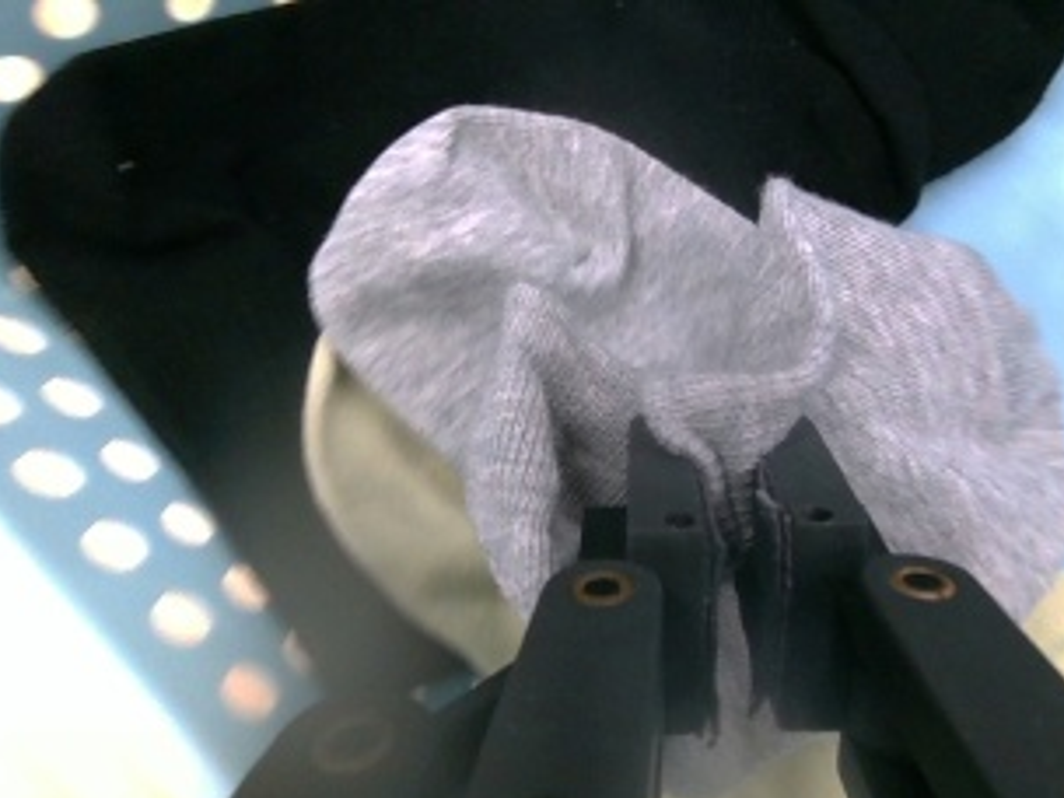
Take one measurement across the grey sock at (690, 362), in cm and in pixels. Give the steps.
True span: about 12.6 cm
Edge pixels: (348, 362), (1044, 362)
Span in pixels = 1044 - 348 = 696 px
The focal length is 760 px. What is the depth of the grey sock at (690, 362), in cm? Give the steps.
Depth = focal length * true span / span in pixels = 760 * 12.6 / 696 = 13.8 cm
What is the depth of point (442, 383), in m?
0.136
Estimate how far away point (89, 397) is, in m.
0.132
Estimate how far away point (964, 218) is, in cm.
16.7
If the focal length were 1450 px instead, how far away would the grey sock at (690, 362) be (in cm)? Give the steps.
Depth = focal length * true span / span in pixels = 1450 * 12.6 / 696 = 26.2 cm
